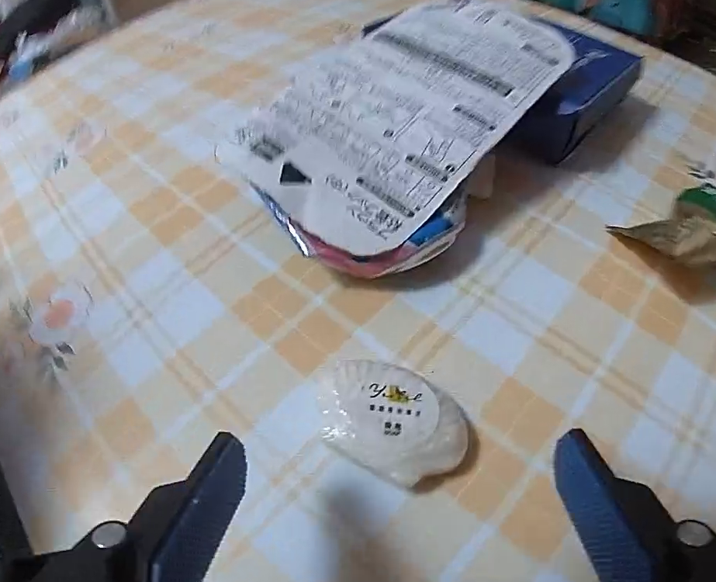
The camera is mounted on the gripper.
Please report the distance between the lens and the spot at <613, 234>.
[1] 207 mm
[2] 132 mm
[3] 84 mm
=> [1]
Which has the larger distance to the camera, the spot at <141, 216> or the spot at <464, 238>?
[1] the spot at <141, 216>
[2] the spot at <464, 238>
=> [1]
Is the spot at <301, 526> more remote from the camera than the spot at <288, 335>?
[1] Yes
[2] No
=> [2]
I'm trying to tell which is farther from the camera, the spot at <148, 68> or the spot at <40, 368>.
[1] the spot at <148, 68>
[2] the spot at <40, 368>
=> [1]
